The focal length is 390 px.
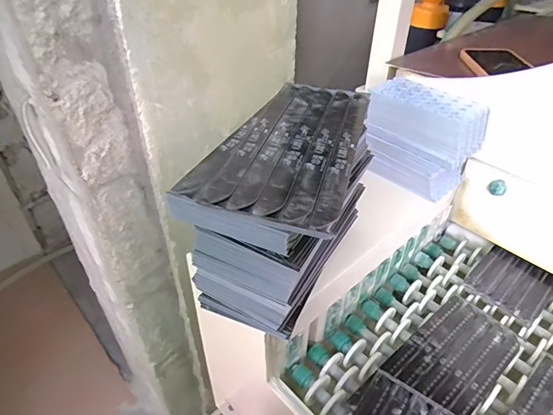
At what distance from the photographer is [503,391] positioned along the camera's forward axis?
17.90 inches

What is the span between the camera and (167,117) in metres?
0.629

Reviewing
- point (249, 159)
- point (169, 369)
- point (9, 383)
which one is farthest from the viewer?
point (9, 383)

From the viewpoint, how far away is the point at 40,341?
175.4cm

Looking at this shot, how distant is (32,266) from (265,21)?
1.892 metres

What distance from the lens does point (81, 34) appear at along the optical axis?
1.632 feet

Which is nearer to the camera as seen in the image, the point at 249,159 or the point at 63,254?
the point at 249,159

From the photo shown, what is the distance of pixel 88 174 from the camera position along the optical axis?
0.605 metres

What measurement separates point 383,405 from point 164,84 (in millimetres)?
531

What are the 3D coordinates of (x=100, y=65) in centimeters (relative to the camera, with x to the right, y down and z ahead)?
(-24.7, -19.9, 53.9)

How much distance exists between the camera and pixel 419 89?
1.865 feet

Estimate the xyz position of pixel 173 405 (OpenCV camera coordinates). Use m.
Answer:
(-0.316, 0.606, 1.177)

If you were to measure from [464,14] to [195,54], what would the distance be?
0.554m

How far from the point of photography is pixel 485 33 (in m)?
0.801

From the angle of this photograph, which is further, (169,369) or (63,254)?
(63,254)

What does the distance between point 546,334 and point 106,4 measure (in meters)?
0.723

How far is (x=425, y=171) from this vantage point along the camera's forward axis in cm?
54.4

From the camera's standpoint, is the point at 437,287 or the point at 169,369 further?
the point at 169,369

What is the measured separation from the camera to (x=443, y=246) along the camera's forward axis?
668 millimetres

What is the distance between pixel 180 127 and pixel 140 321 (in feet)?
1.555

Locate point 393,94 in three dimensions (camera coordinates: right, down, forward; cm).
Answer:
(16.7, -16.2, 55.1)

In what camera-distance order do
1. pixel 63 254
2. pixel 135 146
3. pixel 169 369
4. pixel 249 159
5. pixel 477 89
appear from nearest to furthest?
1. pixel 249 159
2. pixel 477 89
3. pixel 135 146
4. pixel 169 369
5. pixel 63 254

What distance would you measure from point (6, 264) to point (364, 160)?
2.207m
